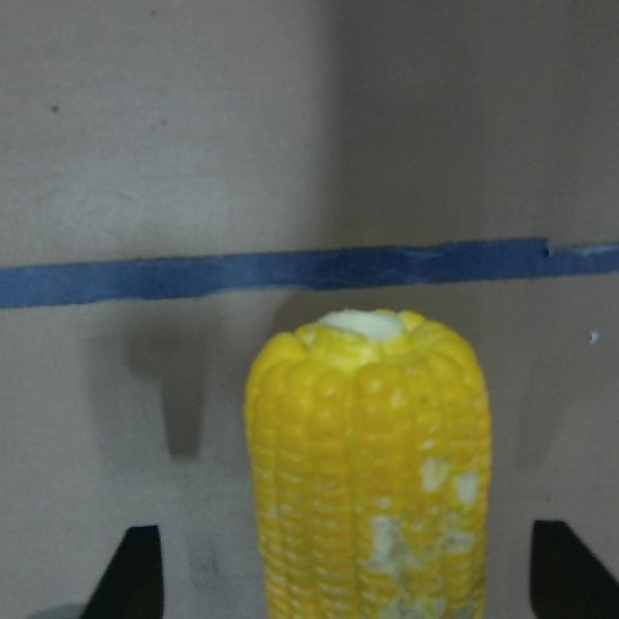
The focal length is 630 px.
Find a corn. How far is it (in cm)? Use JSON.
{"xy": [365, 408], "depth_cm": 11.3}
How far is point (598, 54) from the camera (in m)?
0.134
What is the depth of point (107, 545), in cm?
17.2
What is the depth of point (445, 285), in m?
0.151
